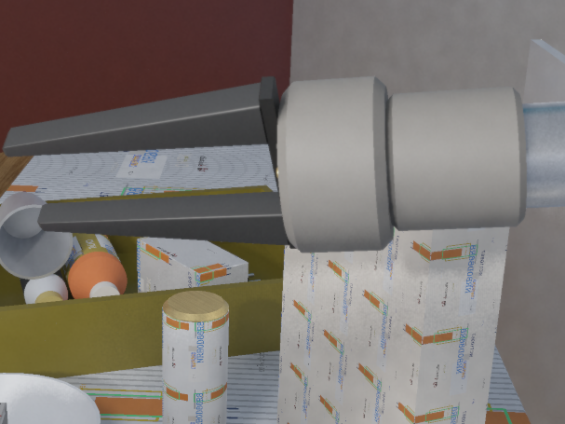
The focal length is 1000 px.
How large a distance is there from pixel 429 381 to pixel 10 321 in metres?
0.436

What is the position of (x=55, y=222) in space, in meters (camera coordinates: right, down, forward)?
(-0.110, 0.005, 0.483)

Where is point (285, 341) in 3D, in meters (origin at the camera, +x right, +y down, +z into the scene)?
(0.002, 0.107, 0.831)

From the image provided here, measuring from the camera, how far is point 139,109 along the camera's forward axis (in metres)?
0.438

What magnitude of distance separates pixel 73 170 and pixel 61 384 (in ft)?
2.470

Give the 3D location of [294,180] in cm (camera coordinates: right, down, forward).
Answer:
(0.5, -1.3, 41.5)

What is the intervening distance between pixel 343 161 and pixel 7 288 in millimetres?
796

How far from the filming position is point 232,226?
1.555 ft

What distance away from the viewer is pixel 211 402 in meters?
0.805

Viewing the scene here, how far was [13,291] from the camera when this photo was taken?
111.9 centimetres

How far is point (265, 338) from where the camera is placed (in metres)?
1.007

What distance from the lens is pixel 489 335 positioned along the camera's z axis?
64.6 cm

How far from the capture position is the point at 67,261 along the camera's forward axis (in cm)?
109.3

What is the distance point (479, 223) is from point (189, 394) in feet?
1.393

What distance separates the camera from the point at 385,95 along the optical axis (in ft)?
1.439

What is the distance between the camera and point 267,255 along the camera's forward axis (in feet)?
4.102

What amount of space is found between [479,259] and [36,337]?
46.9 cm
